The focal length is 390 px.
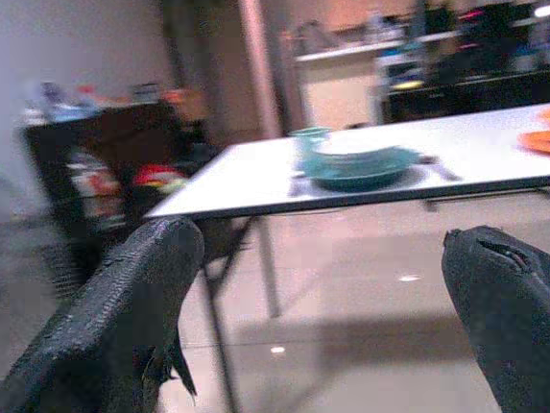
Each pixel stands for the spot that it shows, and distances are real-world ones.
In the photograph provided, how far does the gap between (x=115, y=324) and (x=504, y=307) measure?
2.77 inches

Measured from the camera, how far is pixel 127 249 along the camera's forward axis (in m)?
0.078

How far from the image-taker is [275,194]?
711 millimetres

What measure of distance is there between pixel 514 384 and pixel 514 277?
0.063ft

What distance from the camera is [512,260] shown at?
72mm

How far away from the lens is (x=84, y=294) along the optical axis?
6.8cm

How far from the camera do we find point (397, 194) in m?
0.635

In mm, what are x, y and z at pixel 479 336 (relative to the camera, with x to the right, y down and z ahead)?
(44, 28, 82)

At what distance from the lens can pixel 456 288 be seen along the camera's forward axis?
0.092 meters

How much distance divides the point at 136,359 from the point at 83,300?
1.3 cm

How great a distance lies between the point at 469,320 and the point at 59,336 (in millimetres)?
81

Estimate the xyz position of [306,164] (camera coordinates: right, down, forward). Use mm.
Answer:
(60, -78, 732)

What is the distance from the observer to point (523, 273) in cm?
7.0

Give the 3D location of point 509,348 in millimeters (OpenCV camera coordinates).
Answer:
(45, 27, 73)

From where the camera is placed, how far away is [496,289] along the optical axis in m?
0.074

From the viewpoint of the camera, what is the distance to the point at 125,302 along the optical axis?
0.213 ft
